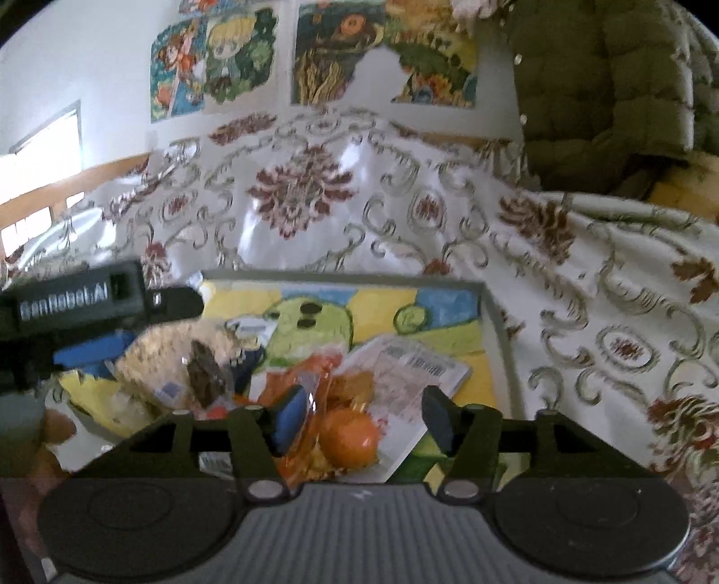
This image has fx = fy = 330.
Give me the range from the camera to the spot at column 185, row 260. I'd estimate 40.5 cm.
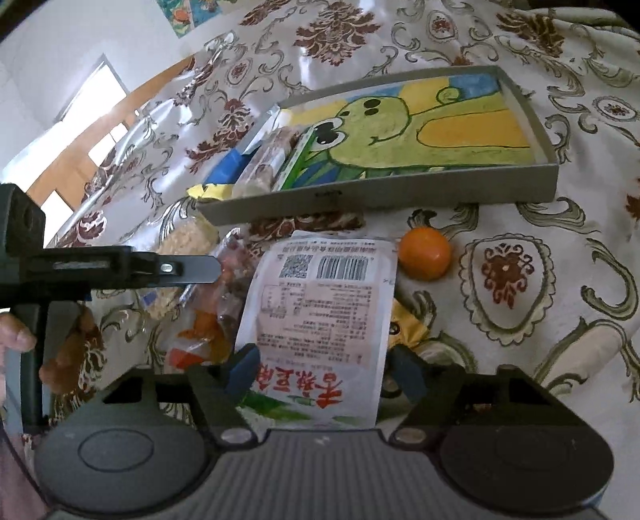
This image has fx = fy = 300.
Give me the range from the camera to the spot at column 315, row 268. I'd estimate 19.3 cm.
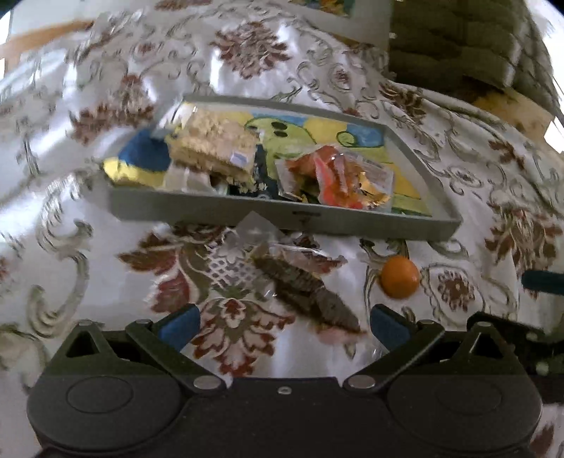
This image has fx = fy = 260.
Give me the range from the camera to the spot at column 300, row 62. I'd estimate 43.4 cm.
